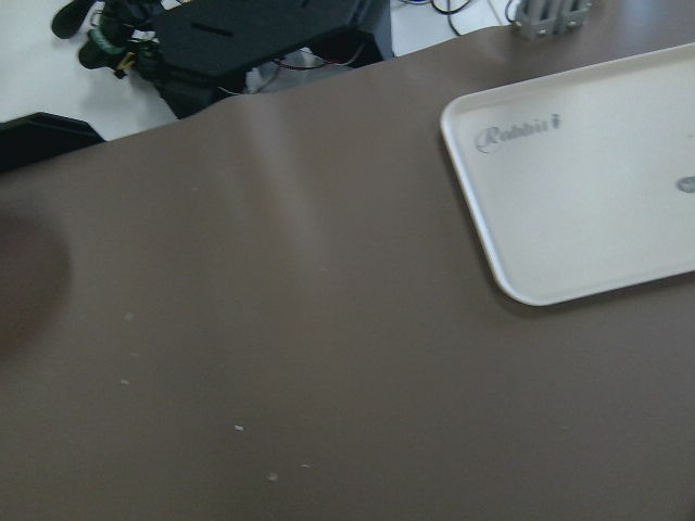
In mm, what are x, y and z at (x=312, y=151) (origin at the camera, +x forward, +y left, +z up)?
(500, 35, 111)

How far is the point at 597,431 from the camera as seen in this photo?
38.8 cm

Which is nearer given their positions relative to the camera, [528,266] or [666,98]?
[528,266]

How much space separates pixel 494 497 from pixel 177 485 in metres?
0.247

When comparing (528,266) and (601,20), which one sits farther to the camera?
(601,20)

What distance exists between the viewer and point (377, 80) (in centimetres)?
52.2

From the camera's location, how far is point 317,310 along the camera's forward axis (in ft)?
1.450

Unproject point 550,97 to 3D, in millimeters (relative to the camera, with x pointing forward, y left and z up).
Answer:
(494, -198, 163)

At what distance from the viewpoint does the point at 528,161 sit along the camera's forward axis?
1.548 ft

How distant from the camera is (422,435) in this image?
0.398 meters

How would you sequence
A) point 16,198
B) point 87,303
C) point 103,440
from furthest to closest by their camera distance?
point 16,198 > point 87,303 > point 103,440

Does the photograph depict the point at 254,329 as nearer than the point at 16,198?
Yes

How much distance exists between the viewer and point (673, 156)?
0.461 metres

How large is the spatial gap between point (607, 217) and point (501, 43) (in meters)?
0.215

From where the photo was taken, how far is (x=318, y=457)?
40.0 centimetres

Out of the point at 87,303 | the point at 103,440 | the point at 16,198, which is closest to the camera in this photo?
the point at 103,440

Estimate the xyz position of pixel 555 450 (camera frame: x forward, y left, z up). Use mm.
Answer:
(386, -159, -144)

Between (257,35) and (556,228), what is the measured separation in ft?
1.423

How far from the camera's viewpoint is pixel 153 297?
1.515 feet

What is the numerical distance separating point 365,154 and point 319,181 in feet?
0.171

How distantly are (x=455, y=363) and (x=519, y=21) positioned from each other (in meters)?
0.354

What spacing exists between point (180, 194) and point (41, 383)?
8.27 inches

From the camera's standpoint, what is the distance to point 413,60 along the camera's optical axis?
0.526 metres
